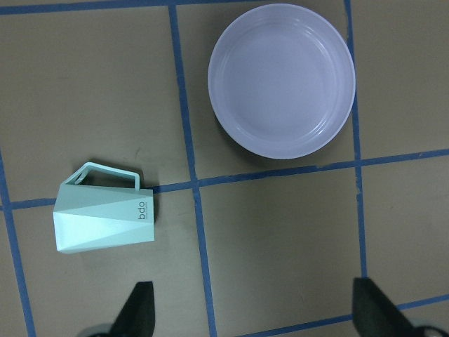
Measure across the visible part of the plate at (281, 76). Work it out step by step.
True size ≈ 19.9 cm
Edges: (208, 81), (355, 81)
Apparent size = 355 - 208 = 147 px
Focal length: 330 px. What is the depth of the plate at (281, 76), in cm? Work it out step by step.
Depth = focal length × true size / apparent size = 330 × 19.9 / 147 = 44.7 cm
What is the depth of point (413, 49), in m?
0.473
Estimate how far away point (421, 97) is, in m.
0.484
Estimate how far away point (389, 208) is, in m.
0.498
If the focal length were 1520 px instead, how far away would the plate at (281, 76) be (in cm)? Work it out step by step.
Depth = focal length × true size / apparent size = 1520 × 19.9 / 147 = 205.8 cm
